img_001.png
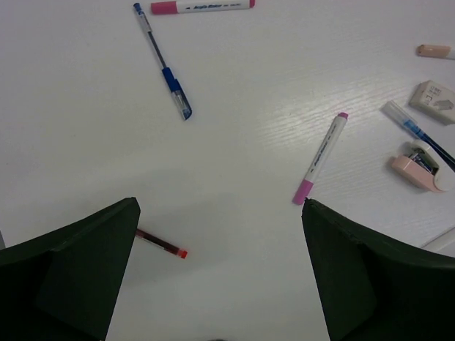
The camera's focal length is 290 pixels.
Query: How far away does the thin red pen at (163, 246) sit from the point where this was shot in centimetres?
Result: 35.4 cm
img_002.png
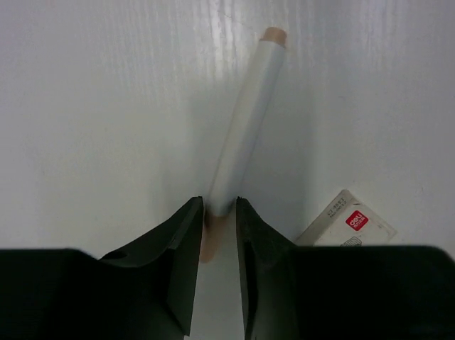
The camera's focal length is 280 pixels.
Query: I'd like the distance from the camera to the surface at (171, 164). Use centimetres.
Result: 14.5 cm
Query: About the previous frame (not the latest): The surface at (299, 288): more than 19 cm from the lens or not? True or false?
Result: true
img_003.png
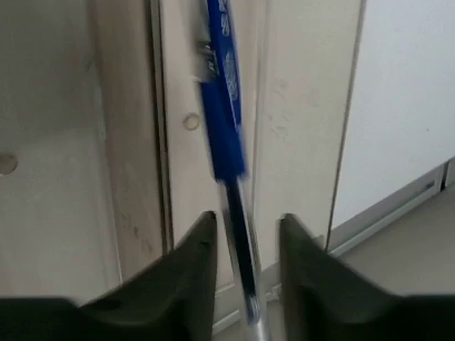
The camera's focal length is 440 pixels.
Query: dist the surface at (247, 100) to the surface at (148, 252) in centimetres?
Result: 9.0 cm
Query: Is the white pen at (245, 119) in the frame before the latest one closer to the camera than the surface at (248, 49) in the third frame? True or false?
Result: true
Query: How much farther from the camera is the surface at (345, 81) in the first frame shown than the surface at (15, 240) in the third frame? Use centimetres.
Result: 16.0 cm
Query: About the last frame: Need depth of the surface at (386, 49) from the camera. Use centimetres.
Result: 25.6 cm
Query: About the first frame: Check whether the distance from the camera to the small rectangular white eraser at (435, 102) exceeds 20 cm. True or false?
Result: true
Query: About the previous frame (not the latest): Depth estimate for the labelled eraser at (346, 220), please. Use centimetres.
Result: 13.5 cm
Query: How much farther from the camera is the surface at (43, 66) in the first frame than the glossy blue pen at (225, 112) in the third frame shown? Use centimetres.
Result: 23.9 cm
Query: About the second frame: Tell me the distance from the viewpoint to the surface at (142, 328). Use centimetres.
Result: 6.3 cm
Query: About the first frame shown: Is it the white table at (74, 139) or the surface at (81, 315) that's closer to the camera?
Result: the surface at (81, 315)
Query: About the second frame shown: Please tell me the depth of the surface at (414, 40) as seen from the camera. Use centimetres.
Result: 12.6 cm
